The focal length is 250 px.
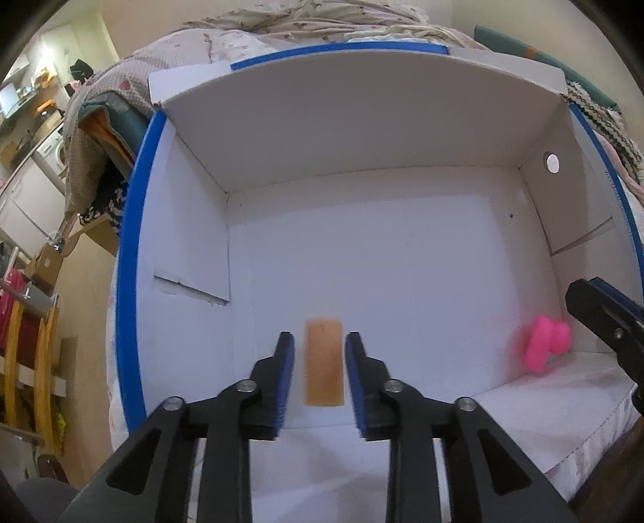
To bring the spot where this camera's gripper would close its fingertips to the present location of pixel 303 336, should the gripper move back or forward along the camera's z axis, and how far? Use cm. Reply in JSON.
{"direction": "forward", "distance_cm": 5.3}

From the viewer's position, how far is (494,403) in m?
0.146

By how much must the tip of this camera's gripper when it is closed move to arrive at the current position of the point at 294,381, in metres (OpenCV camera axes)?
(-0.019, 0.046, 0.045)

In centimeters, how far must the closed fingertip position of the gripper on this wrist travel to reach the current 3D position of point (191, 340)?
7.7

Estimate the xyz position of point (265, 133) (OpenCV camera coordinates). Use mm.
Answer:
(-38, -101, 155)

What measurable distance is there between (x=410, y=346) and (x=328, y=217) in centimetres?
12.3

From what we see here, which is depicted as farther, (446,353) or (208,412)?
(446,353)

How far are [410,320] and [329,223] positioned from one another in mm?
102

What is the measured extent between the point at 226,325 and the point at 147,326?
0.091 meters

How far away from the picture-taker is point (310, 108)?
0.138 metres

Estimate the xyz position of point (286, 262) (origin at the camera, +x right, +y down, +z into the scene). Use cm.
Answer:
(-2.7, -1.0, 19.9)

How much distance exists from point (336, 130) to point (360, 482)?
0.870ft

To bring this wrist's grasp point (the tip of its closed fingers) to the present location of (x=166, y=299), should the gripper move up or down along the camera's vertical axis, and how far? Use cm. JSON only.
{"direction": "up", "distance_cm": 2.1}

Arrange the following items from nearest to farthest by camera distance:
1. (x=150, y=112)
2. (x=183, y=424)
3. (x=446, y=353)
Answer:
(x=183, y=424)
(x=446, y=353)
(x=150, y=112)

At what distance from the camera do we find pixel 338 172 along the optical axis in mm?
214

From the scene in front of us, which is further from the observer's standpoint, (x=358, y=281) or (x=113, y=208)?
(x=113, y=208)

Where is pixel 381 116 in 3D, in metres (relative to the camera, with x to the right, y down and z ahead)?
(0.045, -0.114, 0.148)

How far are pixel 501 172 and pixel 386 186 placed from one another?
0.461ft

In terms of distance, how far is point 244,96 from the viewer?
120mm

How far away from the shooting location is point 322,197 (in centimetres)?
20.9

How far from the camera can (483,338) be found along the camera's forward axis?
0.166 metres

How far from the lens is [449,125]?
0.502 ft

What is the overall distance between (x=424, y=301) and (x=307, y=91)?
0.561 ft

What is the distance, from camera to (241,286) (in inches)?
7.85

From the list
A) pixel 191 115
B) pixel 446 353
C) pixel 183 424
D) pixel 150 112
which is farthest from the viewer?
pixel 150 112

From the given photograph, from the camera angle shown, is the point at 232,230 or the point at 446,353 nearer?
the point at 446,353

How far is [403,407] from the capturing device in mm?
68
